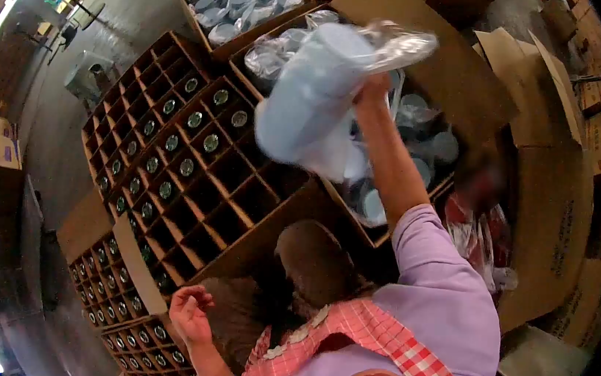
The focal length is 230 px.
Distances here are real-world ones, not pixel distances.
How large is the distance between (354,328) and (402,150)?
0.902 feet

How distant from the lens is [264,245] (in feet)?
2.001

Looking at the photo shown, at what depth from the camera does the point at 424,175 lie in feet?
1.824

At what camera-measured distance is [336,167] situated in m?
0.468

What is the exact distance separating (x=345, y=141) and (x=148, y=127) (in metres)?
0.686

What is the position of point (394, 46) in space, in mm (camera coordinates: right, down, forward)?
(138, -203, 263)

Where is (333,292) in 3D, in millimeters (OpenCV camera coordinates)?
(64, 201, 405)

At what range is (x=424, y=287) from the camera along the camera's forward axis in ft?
0.690

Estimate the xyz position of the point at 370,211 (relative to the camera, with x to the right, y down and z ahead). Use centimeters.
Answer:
(17.7, 6.0, 55.6)

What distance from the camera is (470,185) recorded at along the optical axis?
527mm

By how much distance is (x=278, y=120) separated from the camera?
0.390 meters

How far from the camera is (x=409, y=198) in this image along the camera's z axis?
33.9 centimetres

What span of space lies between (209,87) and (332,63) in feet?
1.854

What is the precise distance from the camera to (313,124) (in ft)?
1.218

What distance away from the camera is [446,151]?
1.783ft
